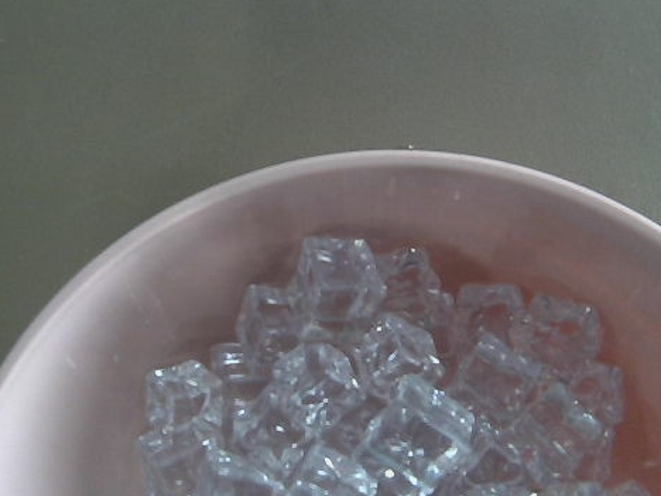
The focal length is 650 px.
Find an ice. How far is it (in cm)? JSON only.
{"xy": [394, 349], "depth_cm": 19.0}
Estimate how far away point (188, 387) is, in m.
0.20
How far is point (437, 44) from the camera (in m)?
0.24
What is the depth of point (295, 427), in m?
0.19
